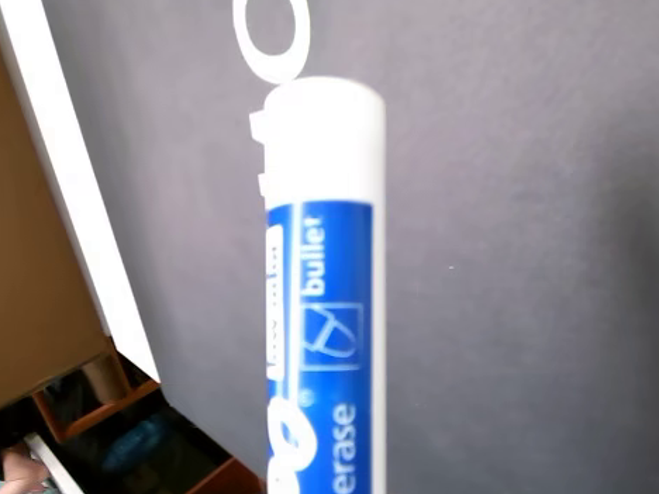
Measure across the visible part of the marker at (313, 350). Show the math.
True size ≈ 2.0 cm
Opposite edges: (266, 350), (384, 350)
Size in the image = 384 - 266 = 118 px
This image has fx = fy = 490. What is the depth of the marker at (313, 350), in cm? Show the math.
Depth = focal length * true size / size in the image = 490 * 2.0 / 118 = 8.3 cm
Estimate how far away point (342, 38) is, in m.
0.148
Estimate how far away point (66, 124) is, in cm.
31.7
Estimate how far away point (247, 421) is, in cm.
31.7
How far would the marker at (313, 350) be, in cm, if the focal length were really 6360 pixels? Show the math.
Depth = focal length * true size / size in the image = 6360 * 2.0 / 118 = 107.8 cm
